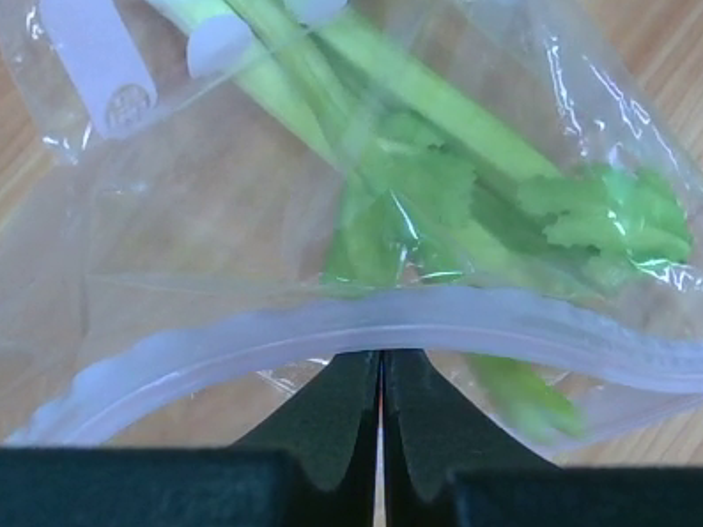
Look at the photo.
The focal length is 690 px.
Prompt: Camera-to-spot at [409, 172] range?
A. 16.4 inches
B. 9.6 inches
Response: B

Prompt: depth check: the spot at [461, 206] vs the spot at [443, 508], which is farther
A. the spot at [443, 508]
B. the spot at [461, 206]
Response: B

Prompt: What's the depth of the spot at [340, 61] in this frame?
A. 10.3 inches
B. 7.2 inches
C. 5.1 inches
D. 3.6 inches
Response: A

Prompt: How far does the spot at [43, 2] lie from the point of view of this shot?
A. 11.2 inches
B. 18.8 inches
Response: A

